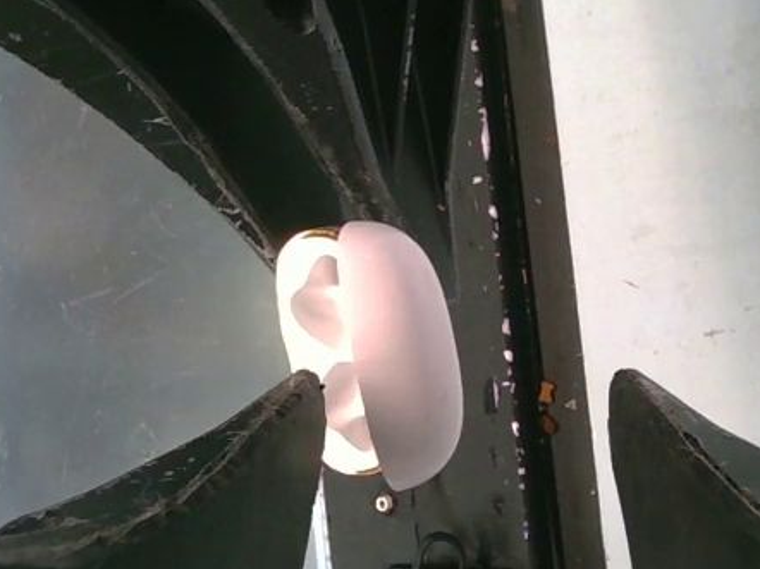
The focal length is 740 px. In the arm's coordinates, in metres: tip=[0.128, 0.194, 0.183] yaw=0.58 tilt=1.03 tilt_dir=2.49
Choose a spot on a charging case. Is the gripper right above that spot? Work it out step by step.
Charging case: pixel (361, 298)
Where the gripper would land: (463, 387)
Offset right in the image ~ -0.007 m
Offset up in the image ~ 0.017 m
Image right, in the arm's axes = (cos(yaw), sin(yaw)) = (cos(0.58), sin(0.58)) = (0.836, 0.548)
Image up, in the arm's axes = (-sin(yaw), cos(yaw)) = (-0.548, 0.836)
Move = offset right * image right + offset up * image up = -0.007 * (0.836, 0.548) + 0.017 * (-0.548, 0.836) = (-0.015, 0.010) m
Target = tip + move = (0.128, 0.194) + (-0.015, 0.010) = (0.113, 0.204) m
Distance to move = sqrt((-0.015)**2 + 0.010**2) = 0.018 m
Lined up (within 0.02 m)? 0.018 < 0.02, so yes
